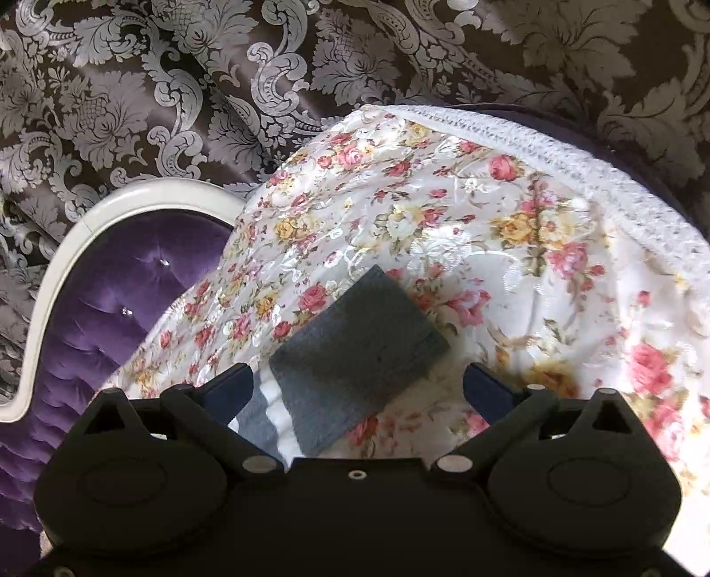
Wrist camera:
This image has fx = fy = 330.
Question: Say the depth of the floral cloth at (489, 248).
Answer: 7.0 inches.

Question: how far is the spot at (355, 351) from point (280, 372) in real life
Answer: 2.1 inches.

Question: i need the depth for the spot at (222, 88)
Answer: 13.2 inches.

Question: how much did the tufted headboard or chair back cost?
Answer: Can't tell its price from a photo.

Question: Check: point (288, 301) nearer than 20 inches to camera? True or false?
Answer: True.

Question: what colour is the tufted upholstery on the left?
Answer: purple

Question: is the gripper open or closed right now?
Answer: It's open, with a clear gap between the two fingers.

